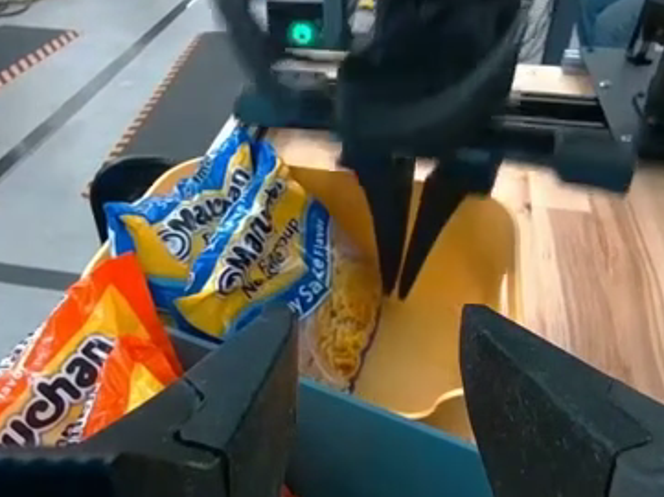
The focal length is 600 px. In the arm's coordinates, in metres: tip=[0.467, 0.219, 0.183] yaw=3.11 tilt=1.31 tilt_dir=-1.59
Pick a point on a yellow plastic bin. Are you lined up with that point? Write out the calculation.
Yellow plastic bin: at (477, 267)
Spot straight below the gripper: below the picture
Offset right in the picture ≈ 0.070 m
Offset up in the picture ≈ 0.202 m
Picture right, in the arm's axes = (cos(yaw), sin(yaw)) = (cos(3.11), sin(3.11)) = (-1.000, 0.032)
Picture up, in the arm's axes = (-sin(yaw), cos(yaw)) = (-0.032, -1.000)
Move = offset right × picture right + offset up × picture up = 0.070 × (-1.000, 0.032) + 0.202 × (-0.032, -1.000) = (-0.076, -0.200) m
Target = tip + move = (0.467, 0.219) + (-0.076, -0.200) = (0.391, 0.019) m
Distance to move = √((-0.076)² + (-0.200)²) = 0.214 m
Lined up (within 0.02 m)? 0.214 ≥ 0.02, so no
